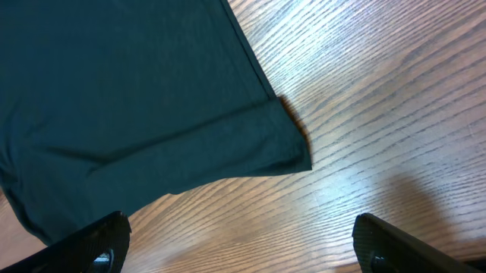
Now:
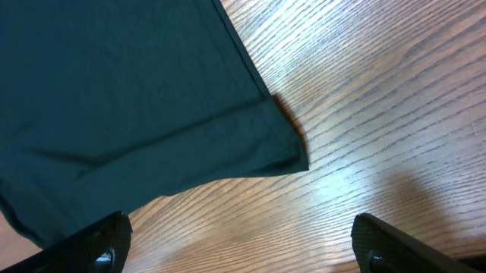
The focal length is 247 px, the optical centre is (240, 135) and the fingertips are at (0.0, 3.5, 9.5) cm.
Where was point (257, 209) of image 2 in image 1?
[260, 209]
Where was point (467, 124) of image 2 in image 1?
[463, 126]
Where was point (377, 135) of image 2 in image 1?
[378, 136]
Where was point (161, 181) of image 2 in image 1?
[167, 180]
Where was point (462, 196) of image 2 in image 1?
[461, 197]
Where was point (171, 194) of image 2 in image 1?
[178, 193]
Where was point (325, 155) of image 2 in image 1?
[328, 156]
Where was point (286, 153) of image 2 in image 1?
[290, 152]
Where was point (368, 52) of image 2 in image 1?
[369, 57]
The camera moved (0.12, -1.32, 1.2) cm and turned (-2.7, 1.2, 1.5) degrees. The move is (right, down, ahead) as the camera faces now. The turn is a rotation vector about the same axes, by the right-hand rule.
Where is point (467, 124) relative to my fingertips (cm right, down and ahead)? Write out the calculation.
Match in image 1: (463, 126)
Lens distortion: small
Corrected for the turn = (463, 126) rotated by (2.7, -1.2, -1.5) degrees = (454, 109)
Parallax in y = 109 - 124 = -15 px
Pixels from centre = 109 - 135 = -26 px
Depth = (focal length * move down - pixels from centre * move ahead) / parallax = (247 * (-1.32) - (-26) * 1.2) / (-15) = (-326.04 - (-31.2)) / (-15) = -294.84 / (-15) = 19.7 cm
Right of the camera ~ 18.3 cm
Down from the camera ~ -0.9 cm
Offset = (right, down, depth) - fingertips = (18.3, -0.9, 19.7) - (0.0, 3.5, 9.5) = (18.3, -4.4, 10.2) cm
Is that point where the fingertips would close? no
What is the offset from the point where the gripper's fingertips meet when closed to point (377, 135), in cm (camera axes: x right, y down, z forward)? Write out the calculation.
Match in image 1: (378, 136)
Lens distortion: small
Corrected for the turn = (378, 136) rotated by (2.7, -1.2, -1.5) degrees = (371, 121)
Parallax in y = 121 - 135 = -14 px
Pixels from centre = 121 - 135 = -14 px
Depth = (focal length * move down - pixels from centre * move ahead) / parallax = (247 * (-1.32) - (-14) * 1.2) / (-14) = (-326.04 - (-16.8)) / (-14) = -309.24 / (-14) = 22.1 cm
Right of the camera = (x - centre x) * depth / focal length = (377 - 240) * 22.1 / 247 = 12.3 cm
Down from the camera = (y - centre y) * depth / focal length = (135 - 135) * 22.1 / 247 = 0.0 cm
Offset = (right, down, depth) - fingertips = (12.3, 0.0, 22.1) - (0.0, 3.5, 9.5) = (12.3, -3.5, 12.6) cm
Is that point where the fingertips would close? no
